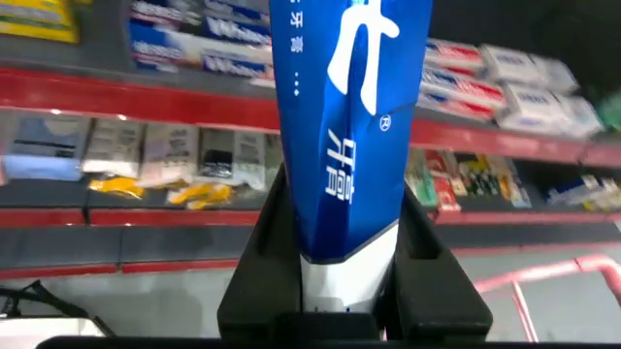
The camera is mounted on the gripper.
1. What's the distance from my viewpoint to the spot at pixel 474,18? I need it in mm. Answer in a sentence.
In this image, the depth of the spot at pixel 474,18 is roughly 666 mm.
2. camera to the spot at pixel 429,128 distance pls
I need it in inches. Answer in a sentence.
The range from the camera to the spot at pixel 429,128 is 17.7 in.
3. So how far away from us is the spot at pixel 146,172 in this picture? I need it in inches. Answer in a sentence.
The spot at pixel 146,172 has a depth from the camera of 25.6 in.
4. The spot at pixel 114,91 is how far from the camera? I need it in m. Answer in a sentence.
From where the picture was taken, the spot at pixel 114,91 is about 0.316 m away.
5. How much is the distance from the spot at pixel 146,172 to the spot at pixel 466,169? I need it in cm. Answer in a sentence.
The actual distance between the spot at pixel 146,172 and the spot at pixel 466,169 is close to 91.1 cm.
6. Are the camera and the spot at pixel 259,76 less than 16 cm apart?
No.
